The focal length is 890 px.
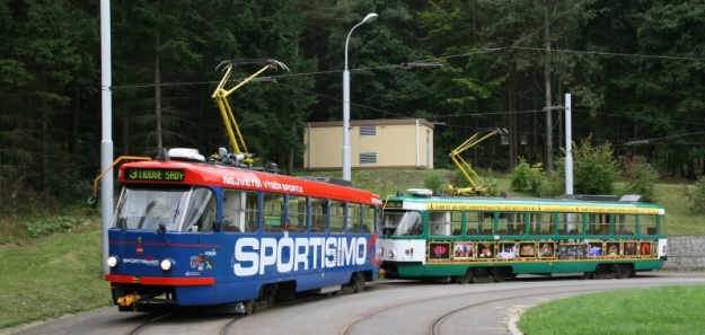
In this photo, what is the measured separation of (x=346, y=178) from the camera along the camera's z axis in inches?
1151

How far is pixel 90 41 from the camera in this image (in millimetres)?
40781

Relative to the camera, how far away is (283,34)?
1811 inches

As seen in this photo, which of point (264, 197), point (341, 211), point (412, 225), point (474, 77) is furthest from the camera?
point (474, 77)

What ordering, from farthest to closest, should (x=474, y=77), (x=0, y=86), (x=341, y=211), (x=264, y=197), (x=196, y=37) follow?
(x=474, y=77)
(x=196, y=37)
(x=0, y=86)
(x=341, y=211)
(x=264, y=197)

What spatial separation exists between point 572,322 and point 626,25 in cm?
5130

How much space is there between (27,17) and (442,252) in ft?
66.1

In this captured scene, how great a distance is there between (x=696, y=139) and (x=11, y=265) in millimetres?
46962

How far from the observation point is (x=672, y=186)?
158 feet

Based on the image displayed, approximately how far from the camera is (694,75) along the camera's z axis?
58.1 m

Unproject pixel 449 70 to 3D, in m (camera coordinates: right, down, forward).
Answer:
(6.98, -6.98, 64.00)

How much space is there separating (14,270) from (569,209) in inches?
724

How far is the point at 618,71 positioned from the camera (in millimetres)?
63531

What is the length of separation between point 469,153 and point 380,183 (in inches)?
927

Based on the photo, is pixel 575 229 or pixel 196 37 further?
pixel 196 37

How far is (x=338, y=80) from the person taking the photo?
2618 inches

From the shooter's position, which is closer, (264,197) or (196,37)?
(264,197)

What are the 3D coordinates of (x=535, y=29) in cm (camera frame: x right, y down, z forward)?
(1208, -910, 5878)

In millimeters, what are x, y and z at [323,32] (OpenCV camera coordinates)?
(-2211, -10202, 67000)

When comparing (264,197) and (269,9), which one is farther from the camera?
(269,9)

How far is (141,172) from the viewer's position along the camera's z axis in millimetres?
16062

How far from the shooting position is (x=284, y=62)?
46.9 meters

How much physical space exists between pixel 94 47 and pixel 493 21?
29816 millimetres
